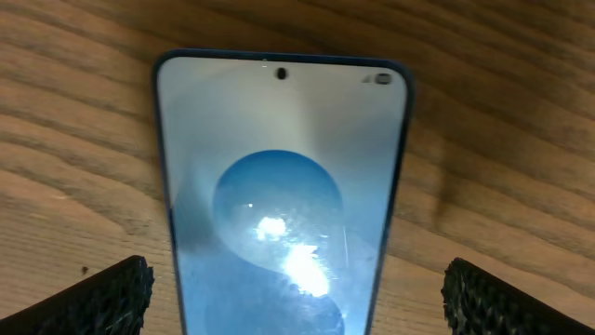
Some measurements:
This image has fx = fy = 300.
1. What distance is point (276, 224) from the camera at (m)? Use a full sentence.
The camera sees point (276, 224) at a depth of 0.102 m.
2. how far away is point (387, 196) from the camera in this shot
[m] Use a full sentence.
The depth of point (387, 196) is 0.098 m.
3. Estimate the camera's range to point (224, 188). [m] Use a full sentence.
As far as I can tell, point (224, 188) is 0.098 m from the camera.
